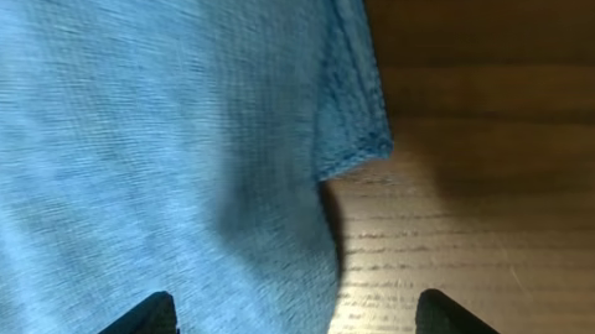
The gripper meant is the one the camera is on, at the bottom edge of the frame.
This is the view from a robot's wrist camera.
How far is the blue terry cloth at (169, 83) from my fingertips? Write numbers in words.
three inches
